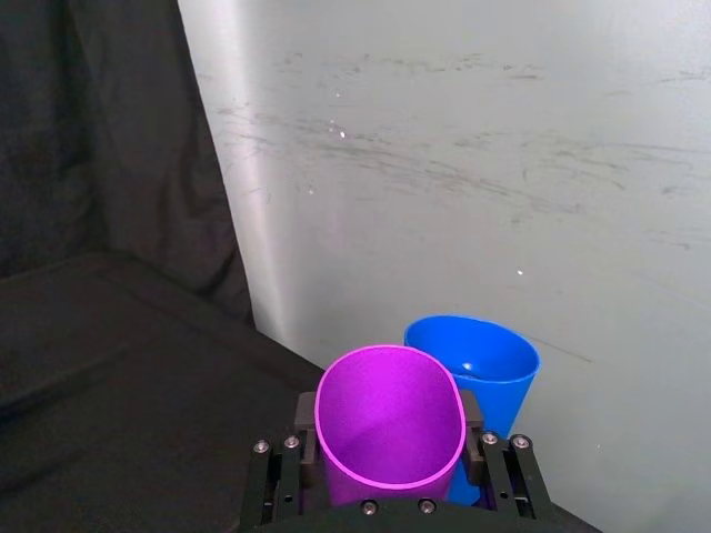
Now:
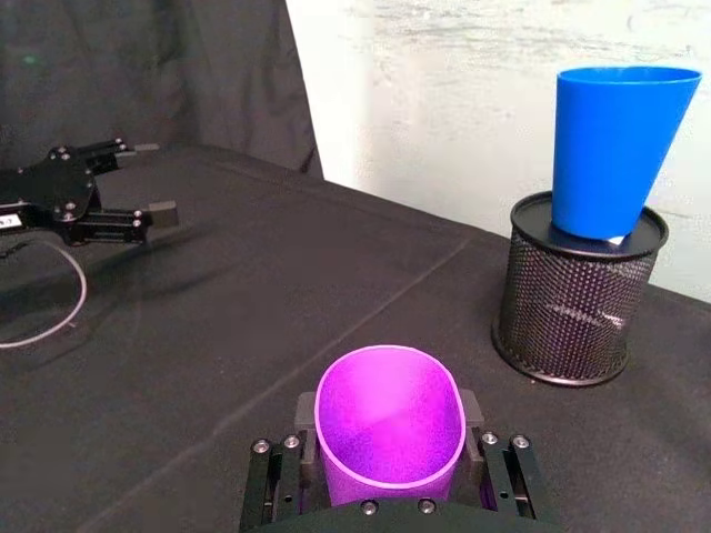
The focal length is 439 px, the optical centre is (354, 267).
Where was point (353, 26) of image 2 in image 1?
[276, 132]
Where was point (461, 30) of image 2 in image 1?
[375, 153]
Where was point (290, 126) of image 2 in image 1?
[209, 227]
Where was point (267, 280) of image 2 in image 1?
[114, 477]
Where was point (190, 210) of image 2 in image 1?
[63, 352]
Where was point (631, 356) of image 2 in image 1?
out of view
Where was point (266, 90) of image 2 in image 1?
[183, 192]
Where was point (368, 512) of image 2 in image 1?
on the gripper
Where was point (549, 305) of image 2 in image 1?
out of view
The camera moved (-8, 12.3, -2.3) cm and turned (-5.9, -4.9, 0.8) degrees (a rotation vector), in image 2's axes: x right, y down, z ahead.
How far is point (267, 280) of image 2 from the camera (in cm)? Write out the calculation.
In image 1: (114, 477)
Lens distortion: small
With the camera's turn undone = (114, 477) rotated by (5.9, 4.9, -0.8) degrees = (172, 420)
Disparity in y = 420 - 280 = 140 px
Pixels from centre = 420 - 267 = 153 px
Depth = (focal length * move down - pixels from centre * move ahead) / disparity = (439 * 12.3 - 153 * (-2.3)) / 140 = (5399.7 - (-351.9)) / 140 = 5751.6 / 140 = 41.1 cm
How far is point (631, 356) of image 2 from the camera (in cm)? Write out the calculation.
In image 1: out of view, so can't triangulate
Estimated depth ≈ 29.3 cm
